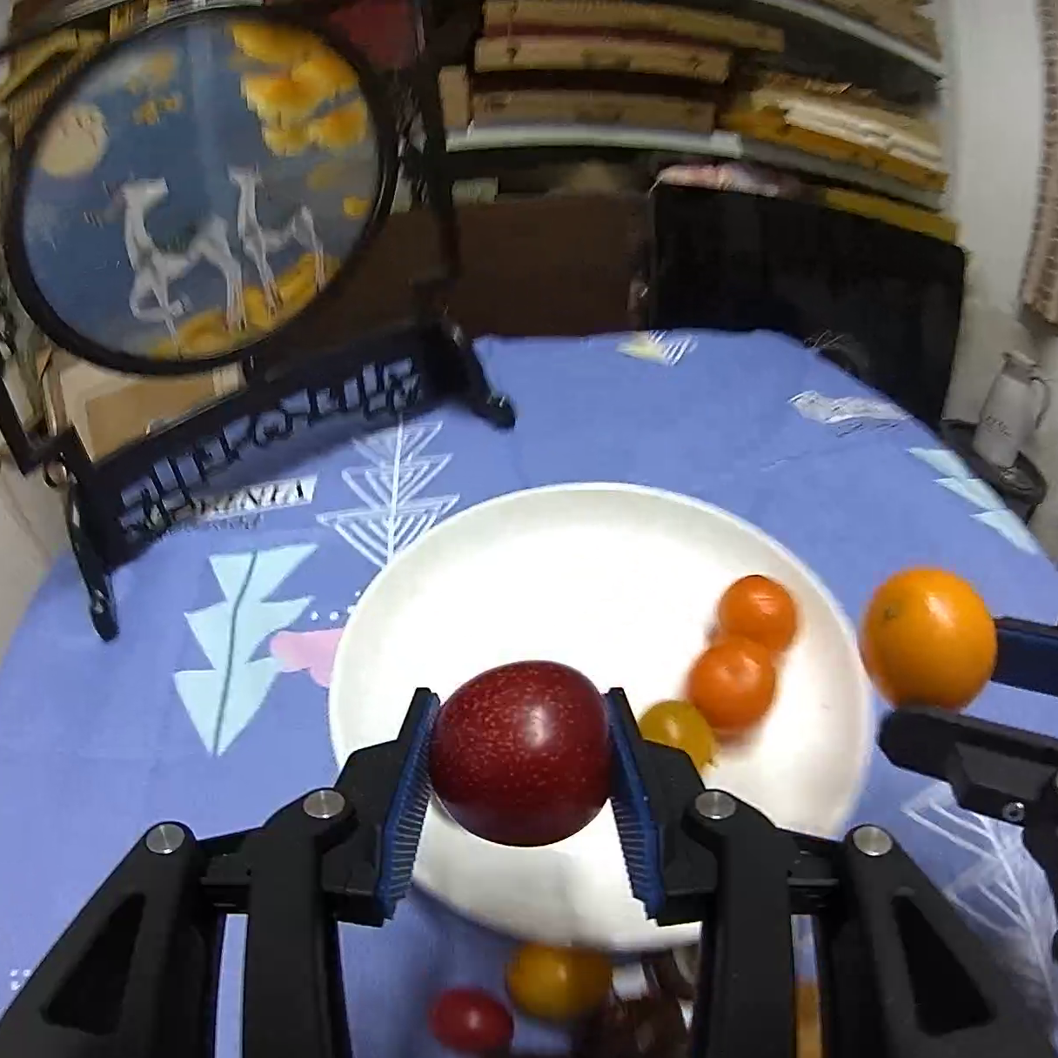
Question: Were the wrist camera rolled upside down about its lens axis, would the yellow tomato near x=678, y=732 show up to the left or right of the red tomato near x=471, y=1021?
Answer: Left

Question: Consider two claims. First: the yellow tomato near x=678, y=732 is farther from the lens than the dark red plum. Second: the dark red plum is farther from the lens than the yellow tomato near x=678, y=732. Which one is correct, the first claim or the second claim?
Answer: The first claim

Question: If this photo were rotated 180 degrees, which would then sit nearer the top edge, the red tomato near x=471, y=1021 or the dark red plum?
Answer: The red tomato

